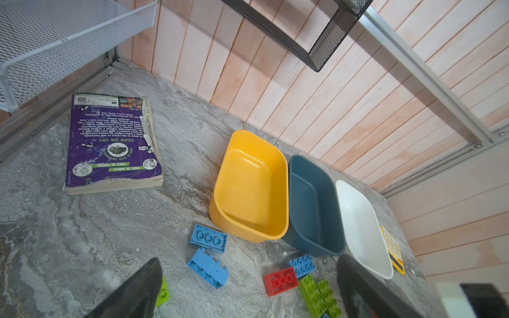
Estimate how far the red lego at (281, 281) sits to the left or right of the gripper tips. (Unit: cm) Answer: 6.5 right
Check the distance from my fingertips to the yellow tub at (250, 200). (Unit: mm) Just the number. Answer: 329
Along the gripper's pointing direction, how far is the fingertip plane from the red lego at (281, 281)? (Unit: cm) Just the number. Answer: 14.9
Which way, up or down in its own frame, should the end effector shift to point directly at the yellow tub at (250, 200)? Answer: down
